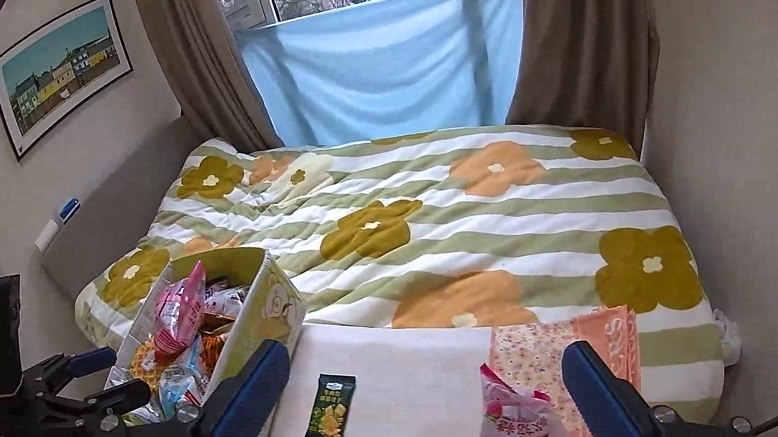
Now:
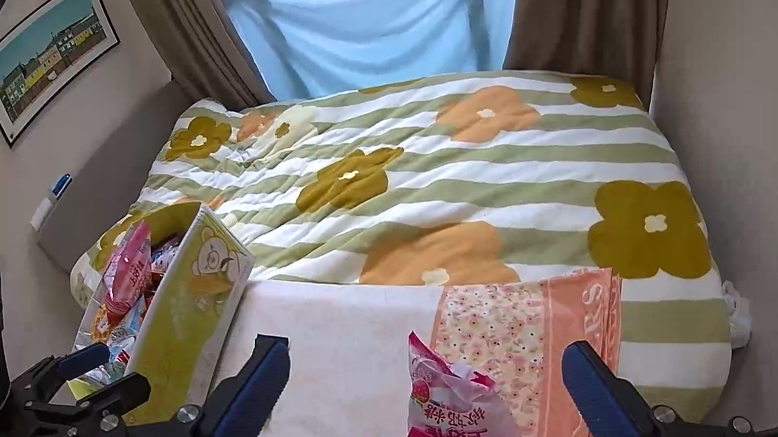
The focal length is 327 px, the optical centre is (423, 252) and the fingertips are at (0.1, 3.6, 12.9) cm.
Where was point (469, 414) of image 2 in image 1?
[536, 422]
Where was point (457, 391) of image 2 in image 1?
[525, 406]
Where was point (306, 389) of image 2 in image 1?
[377, 420]
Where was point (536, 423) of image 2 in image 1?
[580, 429]
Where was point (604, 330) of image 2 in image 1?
[626, 352]
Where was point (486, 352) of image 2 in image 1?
[535, 377]
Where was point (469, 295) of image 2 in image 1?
[514, 334]
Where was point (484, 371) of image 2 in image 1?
[539, 390]
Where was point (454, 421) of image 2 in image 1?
[523, 430]
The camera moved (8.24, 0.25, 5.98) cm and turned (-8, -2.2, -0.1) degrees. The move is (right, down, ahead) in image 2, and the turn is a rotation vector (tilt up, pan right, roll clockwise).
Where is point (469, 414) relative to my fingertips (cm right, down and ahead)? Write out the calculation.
Match in image 1: (536, 422)
Lens distortion: too large to triangulate
Estimated depth ≈ 22.2 cm
Right of the camera ≈ 3.5 cm
Down from the camera ≈ 12.1 cm
From the fingertips = (right, down, depth) − fingertips = (3.5, 12.1, 22.2) − (0.1, 3.6, 12.9) = (3.4, 8.5, 9.3) cm
If I closed now, would that point be between the fingertips? no
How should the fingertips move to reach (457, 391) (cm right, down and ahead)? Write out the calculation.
Match in image 1: (525, 406)
Lens distortion: too large to triangulate
Estimated depth ≈ 23.1 cm
Right of the camera ≈ 2.6 cm
Down from the camera ≈ 10.6 cm
From the fingertips = (right, down, depth) − fingertips = (2.6, 10.6, 23.1) − (0.1, 3.6, 12.9) = (2.5, 7.0, 10.2) cm
If I closed now, would that point be between the fingertips? no
